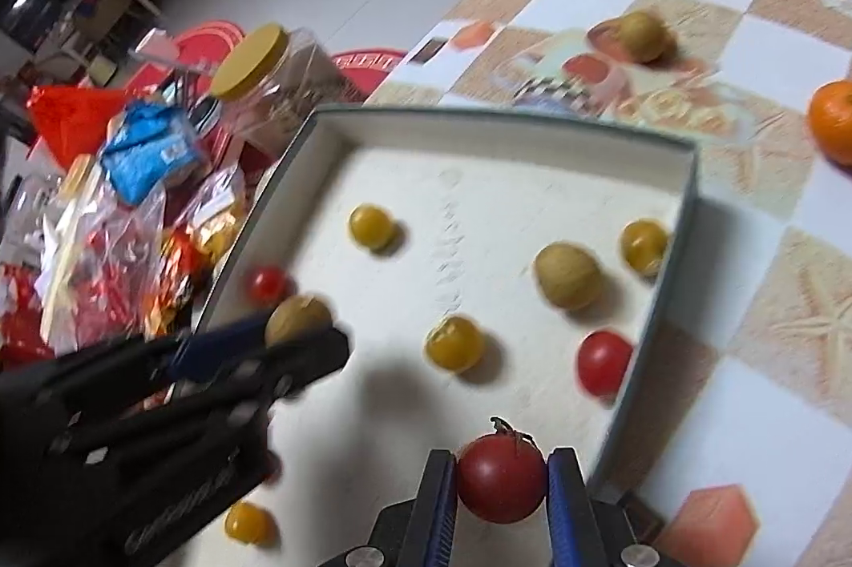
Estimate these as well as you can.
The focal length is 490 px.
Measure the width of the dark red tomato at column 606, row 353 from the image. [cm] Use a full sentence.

The dark red tomato at column 606, row 353 is roughly 1.8 centimetres across.

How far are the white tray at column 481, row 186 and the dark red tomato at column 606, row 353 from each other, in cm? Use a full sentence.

From the white tray at column 481, row 186 to the dark red tomato at column 606, row 353 it is 10.9 centimetres.

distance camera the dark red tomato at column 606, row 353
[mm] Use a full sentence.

The distance between the lens and the dark red tomato at column 606, row 353 is 166 millimetres.

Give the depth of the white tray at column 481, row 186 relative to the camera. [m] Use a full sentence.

The white tray at column 481, row 186 sits 0.227 metres from the camera.

